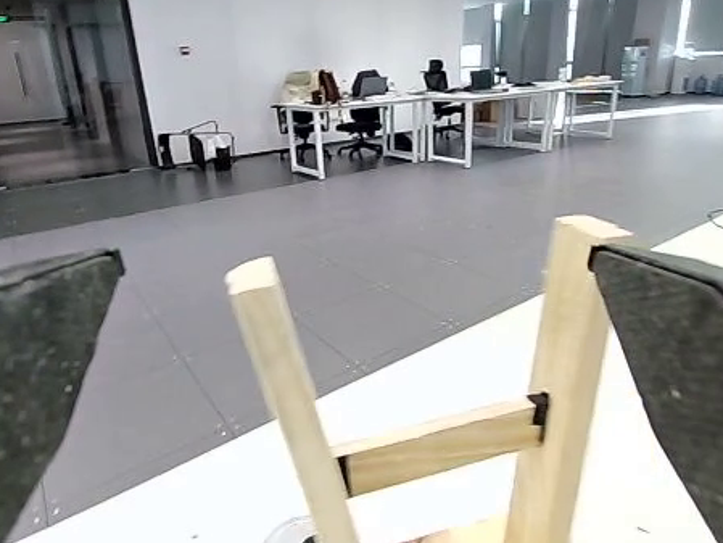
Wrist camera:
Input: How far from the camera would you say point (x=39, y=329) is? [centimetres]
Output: About 7.5 centimetres
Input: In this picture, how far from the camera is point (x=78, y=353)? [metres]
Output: About 0.086 metres
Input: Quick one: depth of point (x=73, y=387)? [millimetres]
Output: About 85 millimetres
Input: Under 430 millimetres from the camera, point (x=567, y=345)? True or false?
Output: True
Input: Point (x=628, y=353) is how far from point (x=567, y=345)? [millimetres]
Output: About 143 millimetres
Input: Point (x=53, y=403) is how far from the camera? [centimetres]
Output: About 8.0 centimetres
